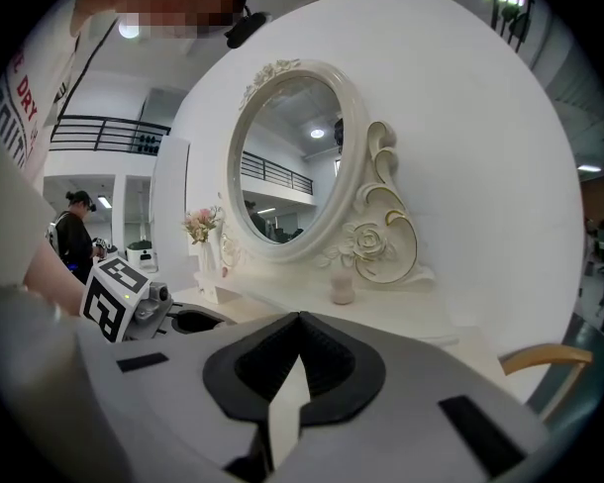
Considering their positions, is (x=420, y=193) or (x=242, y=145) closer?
(x=420, y=193)

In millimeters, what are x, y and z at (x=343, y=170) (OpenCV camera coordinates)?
(82, -141, 275)

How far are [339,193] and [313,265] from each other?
0.564 ft

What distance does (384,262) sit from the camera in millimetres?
252

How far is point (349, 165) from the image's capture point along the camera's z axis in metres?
0.27

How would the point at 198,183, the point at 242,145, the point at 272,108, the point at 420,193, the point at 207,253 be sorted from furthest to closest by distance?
the point at 198,183 → the point at 207,253 → the point at 242,145 → the point at 272,108 → the point at 420,193

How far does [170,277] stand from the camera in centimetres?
92.0

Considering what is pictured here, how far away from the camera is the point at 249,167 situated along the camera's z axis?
530mm

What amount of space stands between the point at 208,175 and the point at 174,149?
0.77 m

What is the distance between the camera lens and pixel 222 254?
0.58m

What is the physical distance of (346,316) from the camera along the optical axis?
0.20 metres

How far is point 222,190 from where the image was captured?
549 millimetres

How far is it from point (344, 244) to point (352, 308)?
12.7 centimetres

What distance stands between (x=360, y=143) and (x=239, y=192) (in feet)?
1.55

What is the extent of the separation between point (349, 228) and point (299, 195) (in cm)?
18.0

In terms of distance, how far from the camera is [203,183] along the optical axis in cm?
76.2

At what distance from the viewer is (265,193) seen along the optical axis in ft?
1.59

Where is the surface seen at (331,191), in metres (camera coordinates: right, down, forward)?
(0.061, -0.104, 0.299)

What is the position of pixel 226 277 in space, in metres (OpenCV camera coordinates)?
(-0.257, 0.124, 0.468)

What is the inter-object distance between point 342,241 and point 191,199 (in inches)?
45.36

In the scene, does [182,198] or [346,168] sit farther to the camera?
[182,198]

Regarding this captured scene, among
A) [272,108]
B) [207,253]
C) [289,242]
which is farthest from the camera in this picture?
[207,253]

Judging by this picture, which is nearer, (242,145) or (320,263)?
(320,263)
